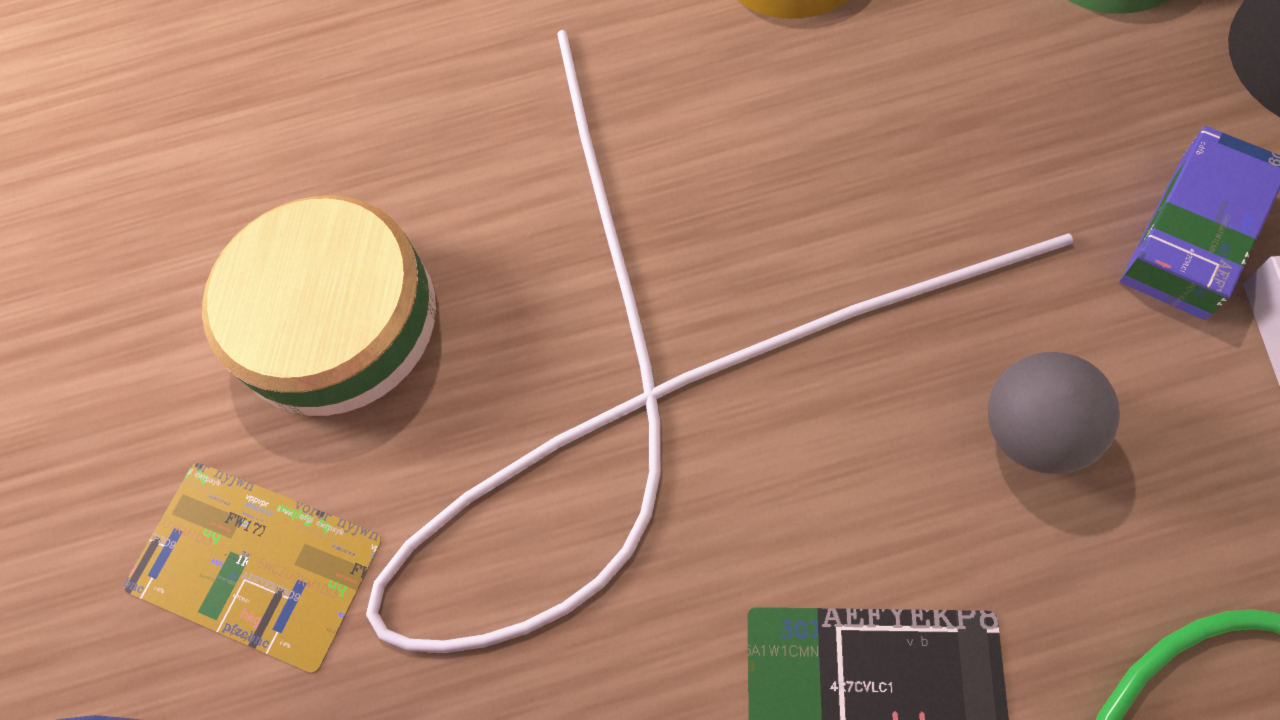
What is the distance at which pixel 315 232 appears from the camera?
390mm

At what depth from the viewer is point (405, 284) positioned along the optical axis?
1.241ft

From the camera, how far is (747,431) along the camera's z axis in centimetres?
37.9

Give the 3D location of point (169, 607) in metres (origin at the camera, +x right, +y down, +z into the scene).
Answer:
(-0.176, 0.092, 0.371)

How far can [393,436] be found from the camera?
391 millimetres

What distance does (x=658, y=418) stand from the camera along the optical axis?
0.38 m

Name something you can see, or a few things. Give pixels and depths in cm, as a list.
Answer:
- box [1205, 224]: 37.1 cm

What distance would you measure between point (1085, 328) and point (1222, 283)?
48mm

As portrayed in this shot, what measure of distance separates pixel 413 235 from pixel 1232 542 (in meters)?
0.34

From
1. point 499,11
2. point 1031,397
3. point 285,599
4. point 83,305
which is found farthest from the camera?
point 499,11

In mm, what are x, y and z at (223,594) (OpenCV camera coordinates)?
(-155, 88, 371)

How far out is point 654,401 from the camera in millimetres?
383

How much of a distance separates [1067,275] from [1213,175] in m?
0.06

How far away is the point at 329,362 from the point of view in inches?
14.45

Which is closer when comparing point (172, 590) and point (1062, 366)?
point (1062, 366)

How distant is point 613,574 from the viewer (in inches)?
14.13

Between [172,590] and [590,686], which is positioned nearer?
[590,686]

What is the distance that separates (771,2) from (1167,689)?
31.7 cm
